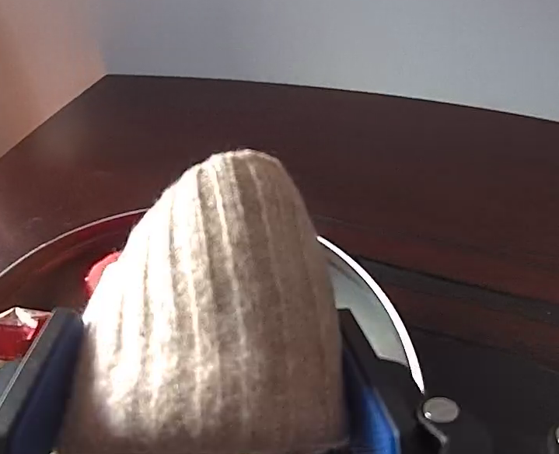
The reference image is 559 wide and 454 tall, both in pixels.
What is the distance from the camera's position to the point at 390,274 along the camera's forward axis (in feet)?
0.981

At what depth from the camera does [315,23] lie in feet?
1.385

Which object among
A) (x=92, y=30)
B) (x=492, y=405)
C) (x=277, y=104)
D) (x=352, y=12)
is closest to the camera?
(x=492, y=405)

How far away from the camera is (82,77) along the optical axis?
0.609 m

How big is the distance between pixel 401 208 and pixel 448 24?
0.170 meters

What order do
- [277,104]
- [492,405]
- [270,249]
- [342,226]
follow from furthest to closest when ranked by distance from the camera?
[277,104]
[342,226]
[492,405]
[270,249]

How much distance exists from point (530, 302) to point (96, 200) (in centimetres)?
35.6

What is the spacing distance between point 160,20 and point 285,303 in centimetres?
48.5

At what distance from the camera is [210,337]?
0.086 metres

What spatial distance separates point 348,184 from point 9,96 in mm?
673

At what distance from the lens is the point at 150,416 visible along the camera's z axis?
7.6cm

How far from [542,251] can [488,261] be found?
4.2cm

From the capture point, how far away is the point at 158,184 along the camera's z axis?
0.405m

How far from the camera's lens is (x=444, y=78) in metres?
0.404

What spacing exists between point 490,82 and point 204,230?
378 mm

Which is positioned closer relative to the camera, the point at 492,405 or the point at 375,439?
the point at 375,439

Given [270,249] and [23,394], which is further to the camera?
[270,249]

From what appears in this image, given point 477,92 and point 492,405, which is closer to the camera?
point 492,405

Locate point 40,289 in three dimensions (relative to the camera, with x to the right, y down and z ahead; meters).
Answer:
(-0.143, 0.040, 0.260)

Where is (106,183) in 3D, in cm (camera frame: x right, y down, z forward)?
(-16.1, -4.0, 42.2)

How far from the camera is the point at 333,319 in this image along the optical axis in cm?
9.9

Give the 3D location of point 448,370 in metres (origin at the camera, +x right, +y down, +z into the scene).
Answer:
(0.094, 0.079, 0.243)

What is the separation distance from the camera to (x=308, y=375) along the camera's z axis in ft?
0.287
